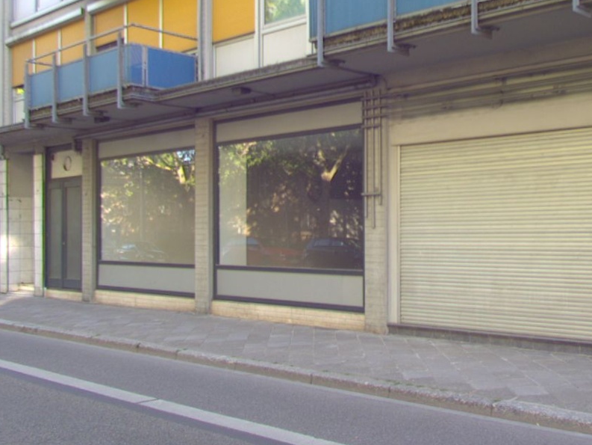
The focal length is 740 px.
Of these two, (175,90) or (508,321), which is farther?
(175,90)

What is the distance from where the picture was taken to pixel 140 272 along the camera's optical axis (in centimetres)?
1494

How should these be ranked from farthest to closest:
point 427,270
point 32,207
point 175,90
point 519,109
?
1. point 32,207
2. point 175,90
3. point 427,270
4. point 519,109

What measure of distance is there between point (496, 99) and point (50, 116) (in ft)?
29.2

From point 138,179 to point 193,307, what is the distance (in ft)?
14.2

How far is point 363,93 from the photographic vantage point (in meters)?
10.7

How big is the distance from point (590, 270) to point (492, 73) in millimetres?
2685

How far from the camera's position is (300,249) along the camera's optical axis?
66.8ft

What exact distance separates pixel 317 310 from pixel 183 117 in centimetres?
452

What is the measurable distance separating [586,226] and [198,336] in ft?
18.5

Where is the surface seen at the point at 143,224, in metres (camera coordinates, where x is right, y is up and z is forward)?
(-3.37, -0.05, 16.94)

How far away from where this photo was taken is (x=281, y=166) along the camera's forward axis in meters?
19.9

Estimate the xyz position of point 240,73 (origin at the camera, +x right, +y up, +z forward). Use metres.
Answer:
(-0.92, 2.46, 12.83)

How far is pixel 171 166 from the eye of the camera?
56.5 ft

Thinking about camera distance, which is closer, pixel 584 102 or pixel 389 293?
pixel 584 102

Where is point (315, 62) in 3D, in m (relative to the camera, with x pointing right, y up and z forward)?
(0.28, 2.12, 10.16)

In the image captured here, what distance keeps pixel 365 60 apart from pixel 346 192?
12278mm

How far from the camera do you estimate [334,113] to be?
1119cm

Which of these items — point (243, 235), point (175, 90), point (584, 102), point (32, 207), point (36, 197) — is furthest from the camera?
point (32, 207)

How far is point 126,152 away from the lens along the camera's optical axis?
50.4 feet

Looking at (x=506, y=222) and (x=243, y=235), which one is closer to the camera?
(x=506, y=222)

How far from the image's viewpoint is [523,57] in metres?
8.81

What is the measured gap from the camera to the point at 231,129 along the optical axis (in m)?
13.0
